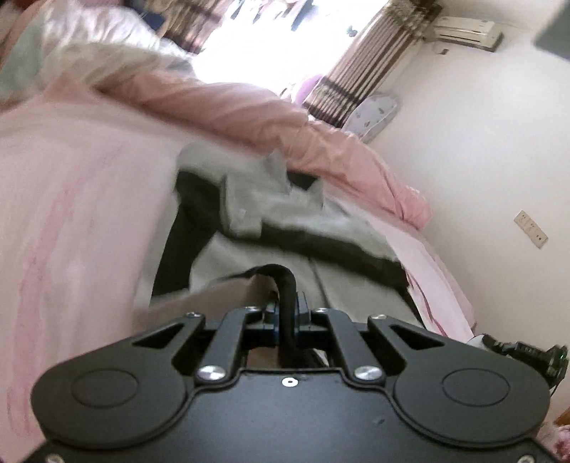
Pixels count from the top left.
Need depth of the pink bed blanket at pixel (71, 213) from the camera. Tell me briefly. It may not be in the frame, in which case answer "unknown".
23.3 cm, roughly.
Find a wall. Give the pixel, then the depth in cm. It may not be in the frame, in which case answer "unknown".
(480, 142), 146.0 cm
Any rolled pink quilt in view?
Yes
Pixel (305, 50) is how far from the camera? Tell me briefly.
249.0 cm or so.
